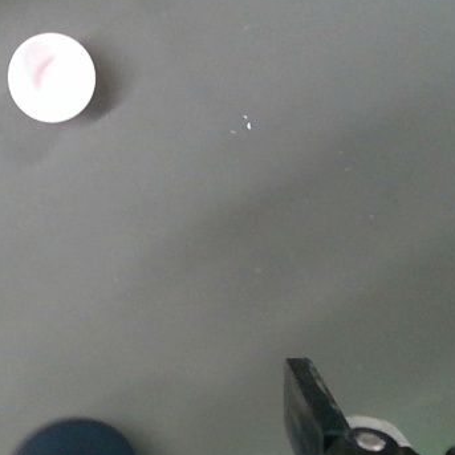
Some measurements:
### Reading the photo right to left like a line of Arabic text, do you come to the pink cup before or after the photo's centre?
after

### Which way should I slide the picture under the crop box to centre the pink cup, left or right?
right

